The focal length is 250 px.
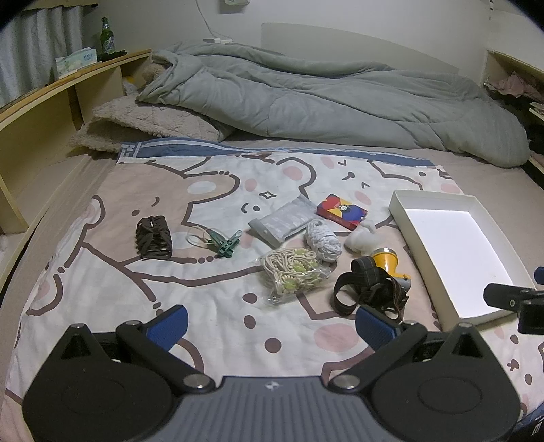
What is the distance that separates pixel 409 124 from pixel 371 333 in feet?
2.881

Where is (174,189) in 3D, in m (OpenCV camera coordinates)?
(-0.223, -0.129, 0.541)

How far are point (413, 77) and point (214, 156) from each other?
0.996m

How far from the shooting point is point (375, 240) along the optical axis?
1.359ft

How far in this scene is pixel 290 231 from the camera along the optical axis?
44.6 centimetres

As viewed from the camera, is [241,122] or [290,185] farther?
[241,122]

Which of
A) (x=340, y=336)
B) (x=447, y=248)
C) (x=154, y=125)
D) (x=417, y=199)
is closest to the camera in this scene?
(x=340, y=336)

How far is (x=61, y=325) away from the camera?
0.268 metres

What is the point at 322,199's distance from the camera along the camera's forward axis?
1.748 feet

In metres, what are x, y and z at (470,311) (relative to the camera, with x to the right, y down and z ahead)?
(0.347, 0.116, 0.329)

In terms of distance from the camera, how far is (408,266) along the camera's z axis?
15.87 inches

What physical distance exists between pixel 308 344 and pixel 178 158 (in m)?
0.560

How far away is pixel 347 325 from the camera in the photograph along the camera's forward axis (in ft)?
1.075

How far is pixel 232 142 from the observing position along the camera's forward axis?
2.556 feet

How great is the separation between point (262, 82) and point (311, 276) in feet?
2.395

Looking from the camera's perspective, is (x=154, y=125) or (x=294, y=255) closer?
(x=294, y=255)

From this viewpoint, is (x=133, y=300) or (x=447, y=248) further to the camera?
(x=447, y=248)

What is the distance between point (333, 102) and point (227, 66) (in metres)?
0.394

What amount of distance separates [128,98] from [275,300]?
2.450ft

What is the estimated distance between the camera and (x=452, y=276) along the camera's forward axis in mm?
384

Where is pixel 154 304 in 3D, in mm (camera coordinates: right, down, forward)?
(-171, 86, 334)

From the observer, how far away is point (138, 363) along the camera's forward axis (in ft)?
0.236

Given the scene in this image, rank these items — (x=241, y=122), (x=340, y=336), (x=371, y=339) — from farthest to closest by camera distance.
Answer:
(x=241, y=122) → (x=340, y=336) → (x=371, y=339)
